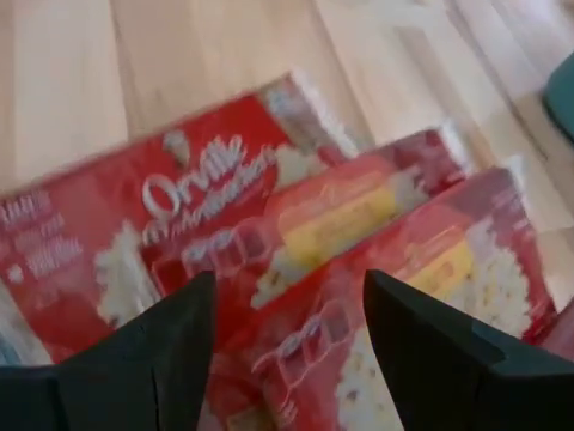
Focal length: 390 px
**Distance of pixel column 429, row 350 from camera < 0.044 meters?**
nope

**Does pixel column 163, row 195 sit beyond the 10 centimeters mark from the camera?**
yep

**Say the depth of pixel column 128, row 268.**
~0.139 meters

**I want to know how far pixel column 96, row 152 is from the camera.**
~0.169 meters

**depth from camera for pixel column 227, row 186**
~0.166 meters

